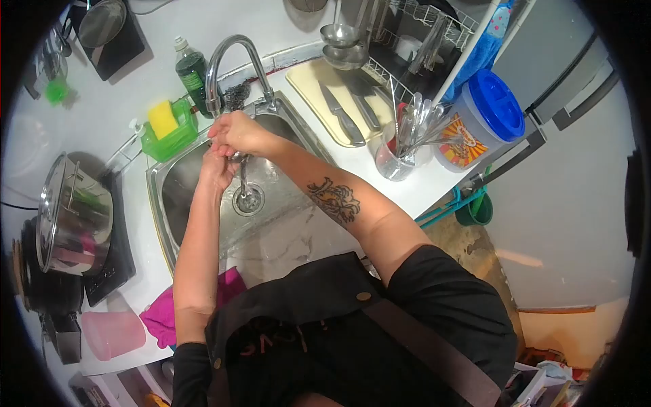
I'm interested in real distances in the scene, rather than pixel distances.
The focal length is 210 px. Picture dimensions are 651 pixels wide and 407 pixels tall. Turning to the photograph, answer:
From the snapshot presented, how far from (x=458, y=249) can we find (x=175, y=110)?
1811 mm

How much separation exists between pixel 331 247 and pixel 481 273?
152.1 centimetres

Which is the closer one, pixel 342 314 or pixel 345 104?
pixel 342 314

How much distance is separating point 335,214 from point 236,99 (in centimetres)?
43.0

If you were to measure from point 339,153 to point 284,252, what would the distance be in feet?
0.827

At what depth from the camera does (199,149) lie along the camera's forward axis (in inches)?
20.15

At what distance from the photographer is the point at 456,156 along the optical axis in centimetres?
42.4

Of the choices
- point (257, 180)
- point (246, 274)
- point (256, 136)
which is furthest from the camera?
point (257, 180)

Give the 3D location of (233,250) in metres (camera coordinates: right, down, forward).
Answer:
(-0.187, 0.095, 0.401)

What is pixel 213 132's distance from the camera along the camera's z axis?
311 millimetres

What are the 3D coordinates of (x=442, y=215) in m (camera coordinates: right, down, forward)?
(0.459, 0.044, 0.714)

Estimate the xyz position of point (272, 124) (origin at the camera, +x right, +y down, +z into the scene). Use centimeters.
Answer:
(-13.0, -20.7, 50.7)

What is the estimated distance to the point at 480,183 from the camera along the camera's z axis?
0.657 m

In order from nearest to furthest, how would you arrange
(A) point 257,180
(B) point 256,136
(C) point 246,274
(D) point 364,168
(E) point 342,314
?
(E) point 342,314
(B) point 256,136
(C) point 246,274
(D) point 364,168
(A) point 257,180

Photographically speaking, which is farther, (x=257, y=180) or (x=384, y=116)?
(x=257, y=180)

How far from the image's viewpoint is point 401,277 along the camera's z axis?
7.55 inches

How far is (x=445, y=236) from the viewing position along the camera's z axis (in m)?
1.369

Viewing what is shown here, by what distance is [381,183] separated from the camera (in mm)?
454

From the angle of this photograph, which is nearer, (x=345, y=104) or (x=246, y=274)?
(x=246, y=274)

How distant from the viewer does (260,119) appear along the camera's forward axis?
0.499m

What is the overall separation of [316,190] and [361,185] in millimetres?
63

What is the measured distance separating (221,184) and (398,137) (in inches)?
14.06

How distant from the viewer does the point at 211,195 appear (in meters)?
0.316
